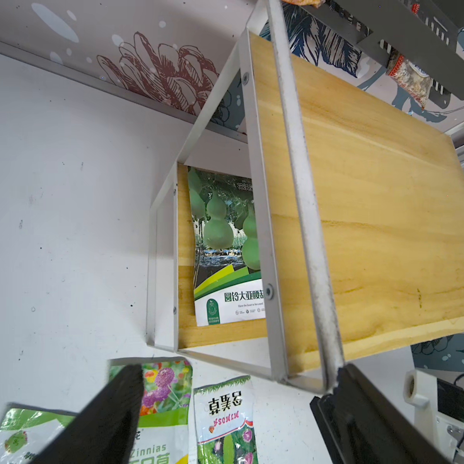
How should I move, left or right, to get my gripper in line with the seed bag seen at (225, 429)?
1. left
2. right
1

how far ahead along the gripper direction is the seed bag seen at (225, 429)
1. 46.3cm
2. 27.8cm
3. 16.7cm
3

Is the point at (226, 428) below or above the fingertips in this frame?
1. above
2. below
2

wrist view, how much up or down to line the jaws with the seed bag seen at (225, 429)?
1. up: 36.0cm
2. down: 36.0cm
2

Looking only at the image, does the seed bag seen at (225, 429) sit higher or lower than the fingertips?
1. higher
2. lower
2

